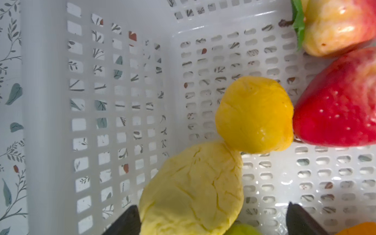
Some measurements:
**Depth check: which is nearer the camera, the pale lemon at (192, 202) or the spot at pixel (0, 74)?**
Pretty sure it's the pale lemon at (192, 202).

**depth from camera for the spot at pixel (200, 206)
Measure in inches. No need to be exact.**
I'd say 4 in.

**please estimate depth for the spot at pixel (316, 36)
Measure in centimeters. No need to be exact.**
Close to 11 cm.

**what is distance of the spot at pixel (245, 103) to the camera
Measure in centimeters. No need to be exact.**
About 11 cm from the camera.

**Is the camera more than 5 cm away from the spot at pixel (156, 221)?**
yes

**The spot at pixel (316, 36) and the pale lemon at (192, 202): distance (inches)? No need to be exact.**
They're about 5 in apart.

